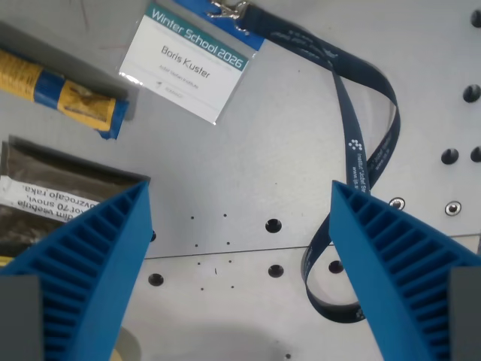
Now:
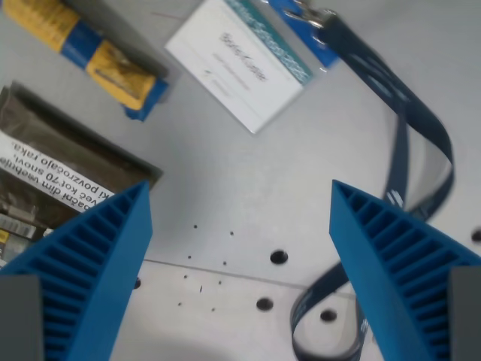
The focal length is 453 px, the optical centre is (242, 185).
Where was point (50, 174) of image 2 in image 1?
[60, 204]
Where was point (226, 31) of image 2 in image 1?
[164, 44]
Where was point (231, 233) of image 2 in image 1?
[225, 215]
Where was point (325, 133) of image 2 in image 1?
[276, 105]
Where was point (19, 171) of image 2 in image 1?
[35, 208]
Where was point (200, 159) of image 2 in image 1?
[177, 157]
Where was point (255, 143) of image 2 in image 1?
[219, 131]
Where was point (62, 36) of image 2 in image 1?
[31, 87]
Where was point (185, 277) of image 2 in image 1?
[198, 264]
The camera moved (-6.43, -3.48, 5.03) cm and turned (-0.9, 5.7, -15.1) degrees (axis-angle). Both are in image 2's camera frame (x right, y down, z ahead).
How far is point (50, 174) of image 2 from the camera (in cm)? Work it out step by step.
Same point in image 1: (60, 204)
Lens distortion: small
Corrected for the turn = (60, 204) rotated by (0.9, -5.7, 15.1) degrees = (8, 141)
Parallax in x = 8 - 50 = -42 px
Pixels from centre = 8 - 242 = -234 px
Depth = (focal length × move right - pixels from centre × move ahead) / parallax = (453 × (-6.43) - (-234) × 5.03) / (-42) = (-2912.79 - (-1177.02)) / (-42) = -1735.77 / (-42) = 41.3 cm
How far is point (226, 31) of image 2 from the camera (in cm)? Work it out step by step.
Same point in image 1: (164, 44)
Lens distortion: small
Corrected for the turn = (164, 44) rotated by (0.9, -5.7, 15.1) degrees = (158, 12)
Parallax in x = 158 - 226 = -68 px
Pixels from centre = 158 - 242 = -84 px
Depth = (focal length × move right - pixels from centre × move ahead) / parallax = (453 × (-6.43) - (-84) × 5.03) / (-68) = (-2912.79 - (-422.52)) / (-68) = -2490.27 / (-68) = 36.6 cm
